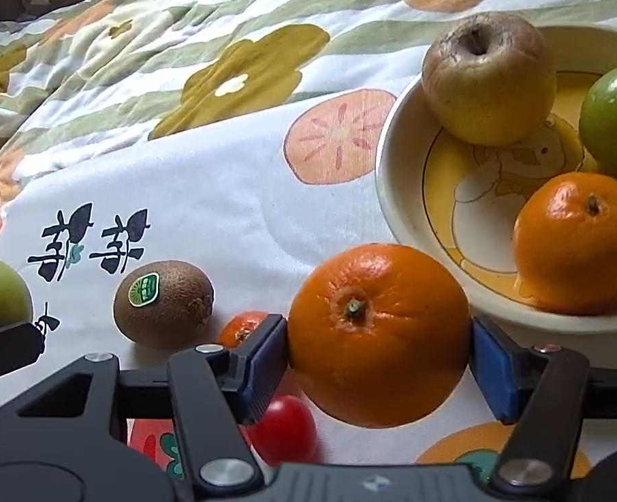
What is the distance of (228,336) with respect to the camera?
0.24m

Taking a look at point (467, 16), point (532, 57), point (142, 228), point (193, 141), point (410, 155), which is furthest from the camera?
point (467, 16)

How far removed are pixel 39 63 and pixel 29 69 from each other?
35mm

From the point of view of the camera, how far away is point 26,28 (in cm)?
119.3

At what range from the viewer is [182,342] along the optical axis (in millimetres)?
264

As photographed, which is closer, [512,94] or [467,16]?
[512,94]

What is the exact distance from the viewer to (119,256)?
13.28 inches

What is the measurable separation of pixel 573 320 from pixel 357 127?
0.636ft

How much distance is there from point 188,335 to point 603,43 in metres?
0.29

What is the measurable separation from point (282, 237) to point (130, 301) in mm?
94

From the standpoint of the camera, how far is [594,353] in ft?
0.63

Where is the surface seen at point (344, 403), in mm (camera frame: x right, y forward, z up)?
(8, 123, -38)

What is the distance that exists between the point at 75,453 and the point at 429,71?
0.23 metres

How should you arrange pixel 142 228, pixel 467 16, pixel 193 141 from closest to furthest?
1. pixel 142 228
2. pixel 193 141
3. pixel 467 16

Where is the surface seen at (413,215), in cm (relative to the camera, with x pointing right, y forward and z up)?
(5.1, 24.5, 1.7)

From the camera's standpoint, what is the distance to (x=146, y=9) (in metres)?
1.00

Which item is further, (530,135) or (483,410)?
(530,135)

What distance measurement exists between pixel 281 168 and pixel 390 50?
0.39 meters

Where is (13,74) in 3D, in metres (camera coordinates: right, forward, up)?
(-0.736, 1.036, 0.405)

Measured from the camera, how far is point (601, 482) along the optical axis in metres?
0.05

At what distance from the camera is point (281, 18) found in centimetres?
75.9

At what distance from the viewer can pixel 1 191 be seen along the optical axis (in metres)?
0.86

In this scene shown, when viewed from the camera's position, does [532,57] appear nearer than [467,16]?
Yes
